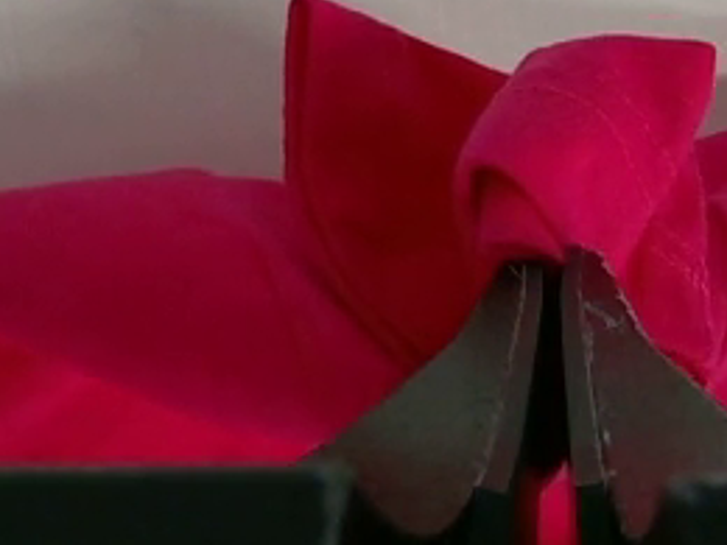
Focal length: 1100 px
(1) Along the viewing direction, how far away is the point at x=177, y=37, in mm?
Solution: Maybe 232 millimeters.
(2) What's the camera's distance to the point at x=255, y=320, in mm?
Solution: Estimated at 222 millimeters.
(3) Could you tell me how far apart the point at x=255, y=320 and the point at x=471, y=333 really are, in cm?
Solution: The distance is about 11.6 centimeters.
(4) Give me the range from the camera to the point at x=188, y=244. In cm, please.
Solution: 21.9 centimeters or so.
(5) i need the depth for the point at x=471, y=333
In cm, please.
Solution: That's 11.1 centimeters.
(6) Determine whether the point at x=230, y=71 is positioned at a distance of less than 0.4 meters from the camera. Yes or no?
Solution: Yes.
